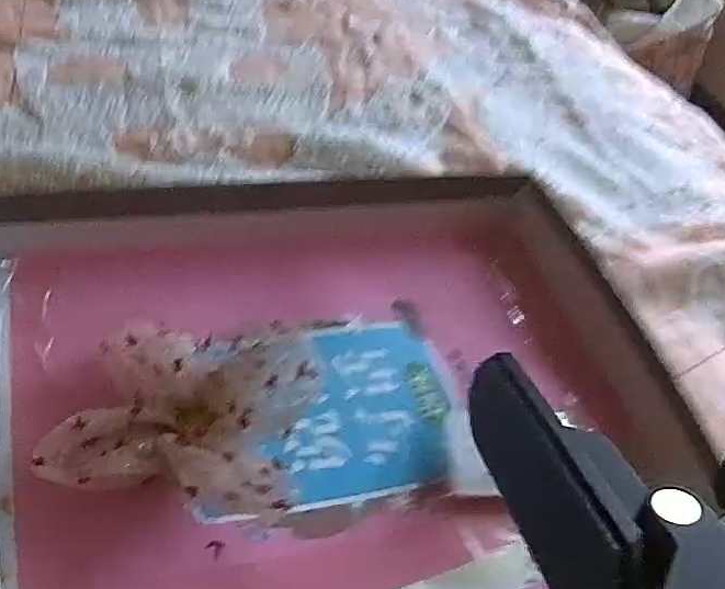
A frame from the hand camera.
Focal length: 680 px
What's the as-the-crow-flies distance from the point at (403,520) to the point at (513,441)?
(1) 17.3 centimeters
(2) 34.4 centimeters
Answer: 1
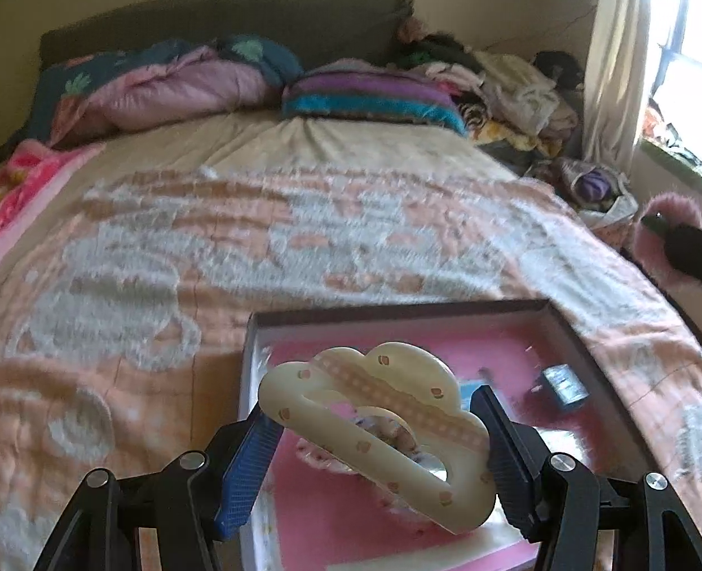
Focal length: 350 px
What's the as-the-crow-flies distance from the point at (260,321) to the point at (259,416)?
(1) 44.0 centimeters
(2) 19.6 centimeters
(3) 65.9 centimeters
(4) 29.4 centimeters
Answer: 2
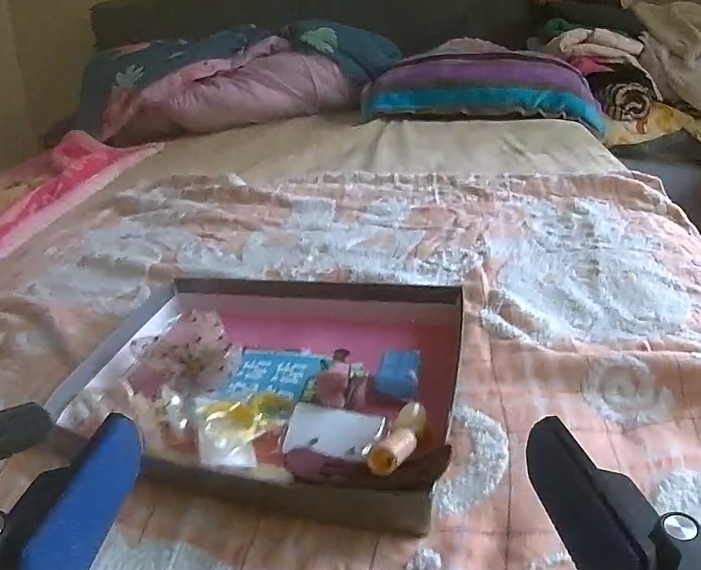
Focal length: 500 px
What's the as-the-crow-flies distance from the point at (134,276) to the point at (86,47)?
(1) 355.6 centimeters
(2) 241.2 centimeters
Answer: 2
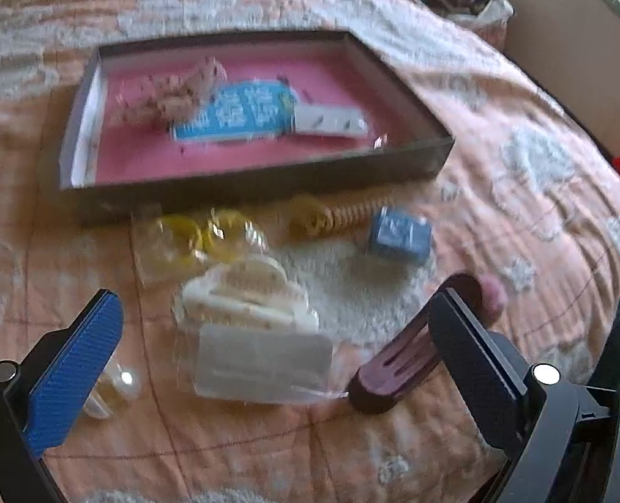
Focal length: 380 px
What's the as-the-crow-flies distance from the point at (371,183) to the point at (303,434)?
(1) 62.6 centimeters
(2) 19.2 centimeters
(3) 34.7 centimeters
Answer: 2
